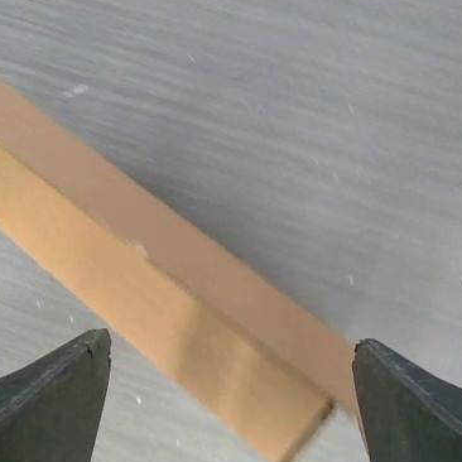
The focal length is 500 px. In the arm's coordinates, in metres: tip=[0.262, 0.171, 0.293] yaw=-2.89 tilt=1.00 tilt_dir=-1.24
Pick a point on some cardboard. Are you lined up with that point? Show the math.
Cardboard: at (246, 351)
Going straight down, the gripper lands at: (250, 347)
Error right in the picture ≈ -0.001 m
Error up in the picture ≈ -0.002 m
Picture right, in the arm's axes = (cos(yaw), sin(yaw)) = (cos(-2.89), sin(-2.89)) = (-0.969, -0.249)
Picture up, in the arm's axes = (-sin(yaw), cos(yaw)) = (0.249, -0.969)
Move = error right · picture right + error up · picture up = -0.001 · (-0.969, -0.249) + (-0.002) · (0.249, -0.969) = (0.000, 0.002) m
Goal = tip + move = (0.262, 0.171) + (0.000, 0.002) = (0.262, 0.173) m
Length of the move = √(0.000² + 0.002²) = 0.002 m
Lined up (within 0.02 m)? 0.002 < 0.02, so yes
